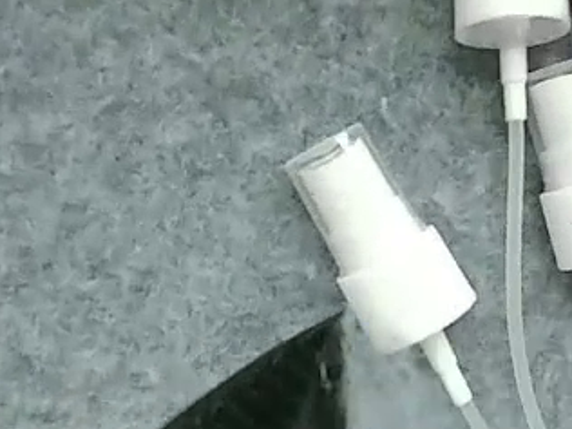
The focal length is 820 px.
point 64,373 depth estimate: 0.165 meters.
range point 250,350 to point 496,203: 0.064 meters.
est. distance point 147,185 to point 64,373: 0.040 meters.
camera-to-point 250,350 distance: 0.171 meters.
point 147,185 depth from viewpoint: 0.170 meters.
